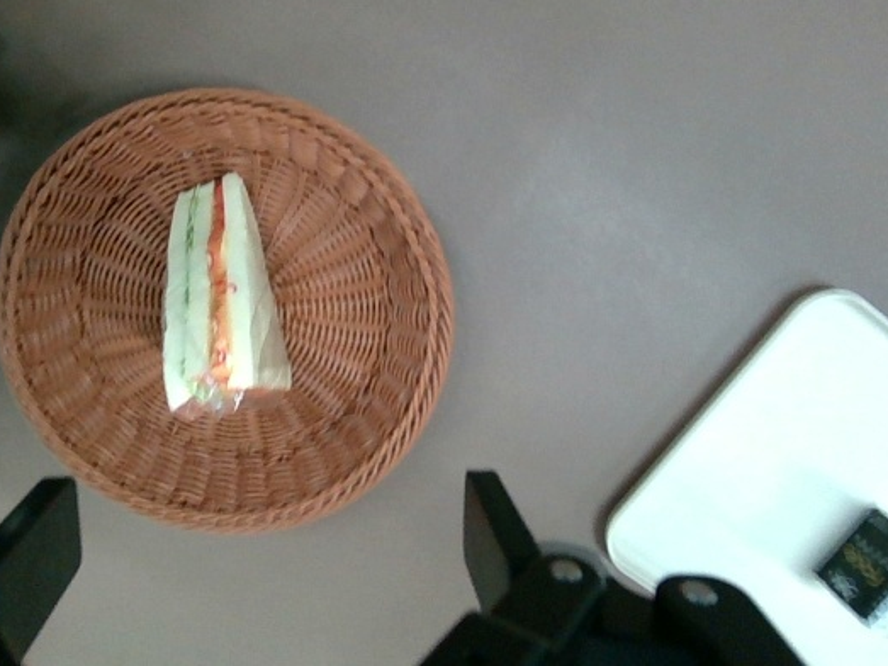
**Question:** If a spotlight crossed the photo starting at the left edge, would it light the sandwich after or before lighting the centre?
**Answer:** Before.

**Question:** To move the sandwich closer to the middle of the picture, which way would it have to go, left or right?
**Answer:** Right.

